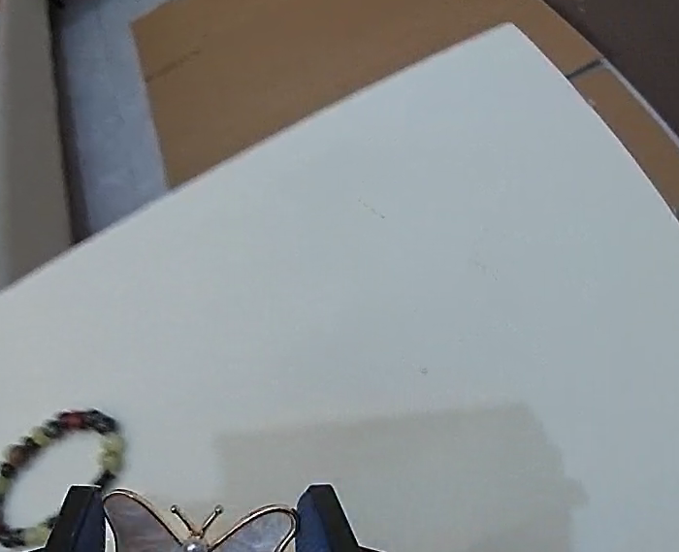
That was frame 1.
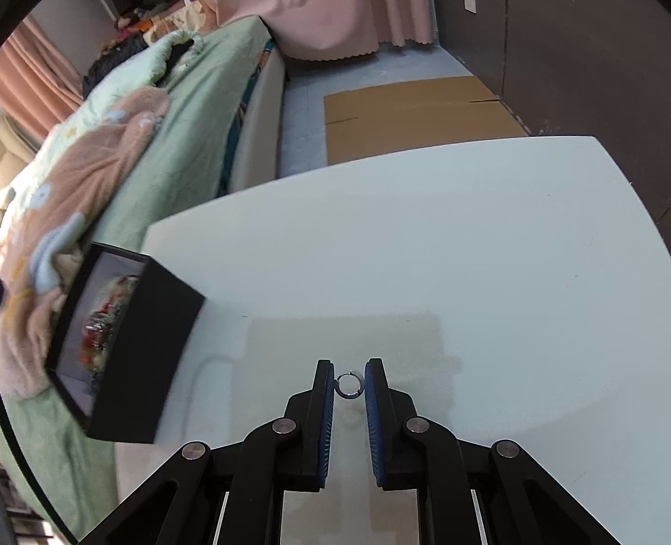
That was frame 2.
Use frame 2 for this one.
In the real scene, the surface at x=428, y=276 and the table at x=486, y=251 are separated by 3.9 cm, point to point.
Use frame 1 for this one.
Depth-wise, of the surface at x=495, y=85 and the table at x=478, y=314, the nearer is the table at x=478, y=314.
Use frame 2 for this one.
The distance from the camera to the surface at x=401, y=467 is 5.8 cm.
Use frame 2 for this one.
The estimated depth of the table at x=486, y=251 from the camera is 15.7 cm.
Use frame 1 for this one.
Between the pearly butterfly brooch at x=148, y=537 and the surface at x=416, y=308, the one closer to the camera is the pearly butterfly brooch at x=148, y=537.
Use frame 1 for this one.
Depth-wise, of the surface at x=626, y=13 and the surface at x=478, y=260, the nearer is the surface at x=478, y=260.
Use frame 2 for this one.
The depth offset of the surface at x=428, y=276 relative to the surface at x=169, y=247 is -7.4 cm.
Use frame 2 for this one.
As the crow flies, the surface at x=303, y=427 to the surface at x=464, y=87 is 128.1 cm.
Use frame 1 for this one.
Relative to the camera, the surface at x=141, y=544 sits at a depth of 10.8 cm.
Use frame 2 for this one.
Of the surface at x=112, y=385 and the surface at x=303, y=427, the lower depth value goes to the surface at x=303, y=427.
